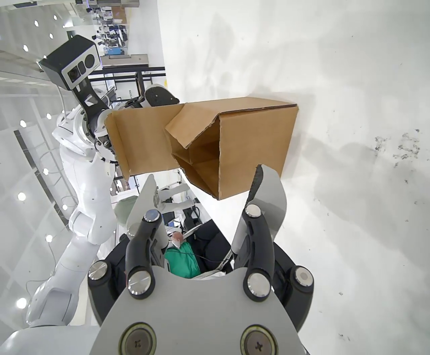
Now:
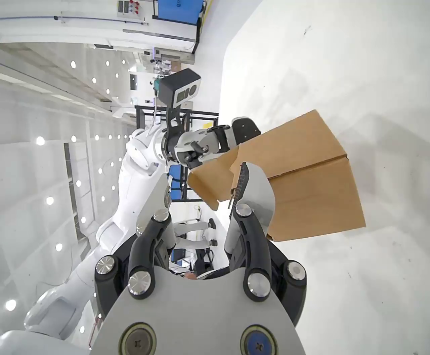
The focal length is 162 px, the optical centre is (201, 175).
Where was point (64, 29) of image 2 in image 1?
out of view
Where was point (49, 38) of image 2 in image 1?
out of view
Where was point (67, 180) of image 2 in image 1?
[32, 170]
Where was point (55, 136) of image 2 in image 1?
[2, 126]
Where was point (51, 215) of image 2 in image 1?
[28, 209]
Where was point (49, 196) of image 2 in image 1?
[19, 192]
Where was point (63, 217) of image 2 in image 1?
[42, 209]
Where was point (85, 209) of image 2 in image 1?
[62, 196]
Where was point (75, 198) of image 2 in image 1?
[48, 187]
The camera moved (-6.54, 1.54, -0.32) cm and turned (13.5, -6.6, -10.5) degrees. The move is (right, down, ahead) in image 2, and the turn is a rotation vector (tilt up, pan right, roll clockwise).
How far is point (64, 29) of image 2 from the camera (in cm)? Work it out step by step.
Match in image 1: out of view, so can't triangulate
Depth by eye ~ 256.7 cm
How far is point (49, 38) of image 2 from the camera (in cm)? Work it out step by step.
Match in image 1: out of view, so can't triangulate
Depth by eye ~ 262.7 cm
